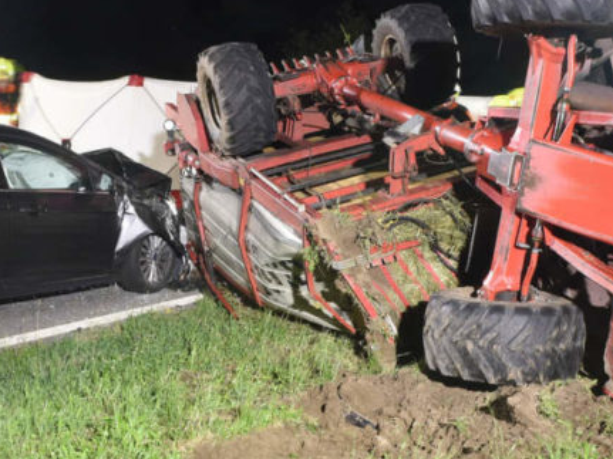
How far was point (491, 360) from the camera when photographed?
4.11m

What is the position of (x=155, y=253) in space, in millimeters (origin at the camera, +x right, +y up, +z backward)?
(-1359, -217, -7172)

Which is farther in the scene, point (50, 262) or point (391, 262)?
point (50, 262)

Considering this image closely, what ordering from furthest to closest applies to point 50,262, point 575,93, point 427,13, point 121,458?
point 427,13
point 50,262
point 575,93
point 121,458

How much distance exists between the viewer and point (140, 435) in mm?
3913

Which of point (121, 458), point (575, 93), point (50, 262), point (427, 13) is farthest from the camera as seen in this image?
point (427, 13)

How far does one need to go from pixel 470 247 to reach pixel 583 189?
5.22 feet

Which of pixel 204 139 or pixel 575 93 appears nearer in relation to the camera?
pixel 575 93

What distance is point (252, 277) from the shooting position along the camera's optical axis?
229 inches

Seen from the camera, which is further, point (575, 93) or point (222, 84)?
point (222, 84)

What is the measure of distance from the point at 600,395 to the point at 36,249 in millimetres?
4182

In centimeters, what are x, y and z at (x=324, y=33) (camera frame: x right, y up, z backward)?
(64, 724, -3013)

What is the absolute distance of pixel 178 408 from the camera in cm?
427

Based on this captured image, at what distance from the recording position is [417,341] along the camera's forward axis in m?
5.15

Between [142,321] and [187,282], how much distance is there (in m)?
1.64

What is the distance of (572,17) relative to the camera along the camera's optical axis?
3.83m

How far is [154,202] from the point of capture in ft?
23.5

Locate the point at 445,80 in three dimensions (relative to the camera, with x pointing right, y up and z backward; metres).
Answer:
(1.32, 1.42, -7.87)

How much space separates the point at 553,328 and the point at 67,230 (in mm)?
3945

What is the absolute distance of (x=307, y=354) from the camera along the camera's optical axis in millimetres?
5241

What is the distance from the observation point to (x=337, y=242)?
501cm

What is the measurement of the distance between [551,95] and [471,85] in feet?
107

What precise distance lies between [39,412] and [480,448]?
7.30 feet
